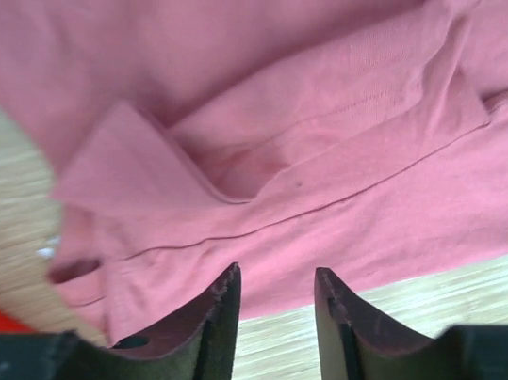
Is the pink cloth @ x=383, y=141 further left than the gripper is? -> No.
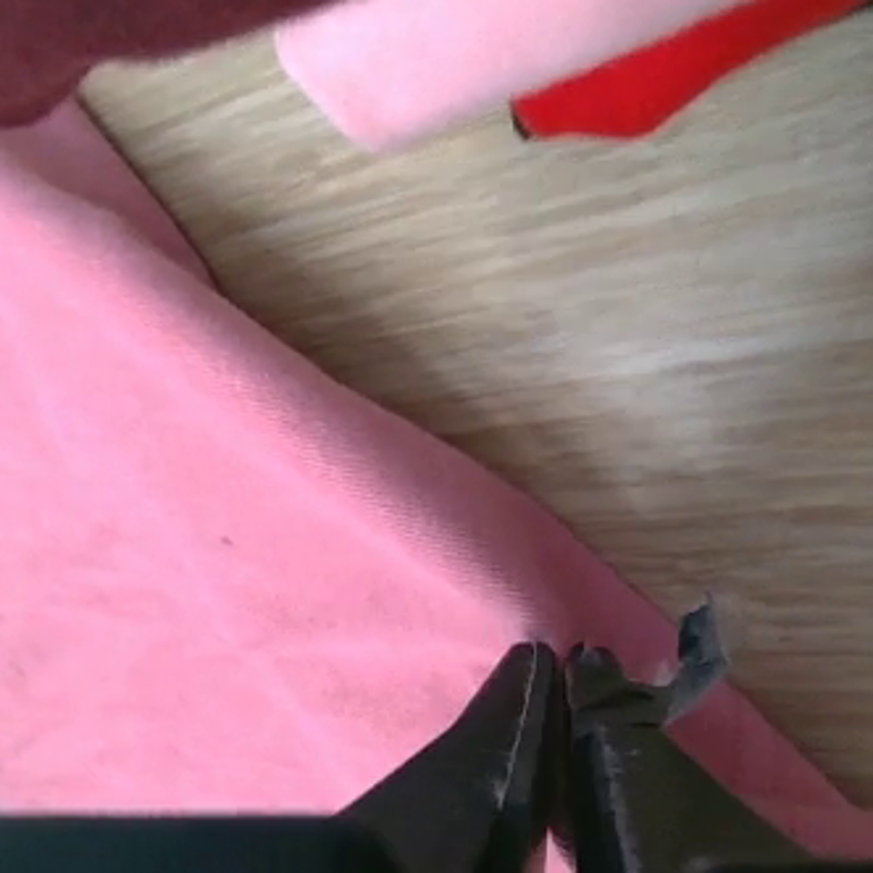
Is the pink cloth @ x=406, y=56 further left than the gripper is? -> Yes.
